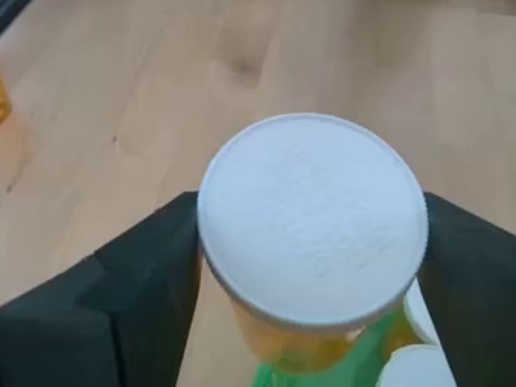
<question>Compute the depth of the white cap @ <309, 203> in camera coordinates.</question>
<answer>~96 millimetres.</answer>
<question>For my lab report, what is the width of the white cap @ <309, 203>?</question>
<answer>~44 millimetres.</answer>
